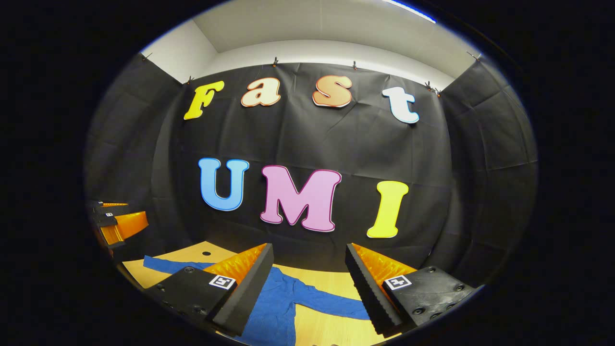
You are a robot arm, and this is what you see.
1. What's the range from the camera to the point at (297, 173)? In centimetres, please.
approx. 66.3cm
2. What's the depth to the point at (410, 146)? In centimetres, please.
approx. 60.2cm
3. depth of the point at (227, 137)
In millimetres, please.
approx. 705mm
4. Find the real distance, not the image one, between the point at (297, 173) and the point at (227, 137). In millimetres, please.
approx. 438mm
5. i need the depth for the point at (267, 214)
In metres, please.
approx. 0.687m
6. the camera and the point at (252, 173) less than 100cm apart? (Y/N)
Y
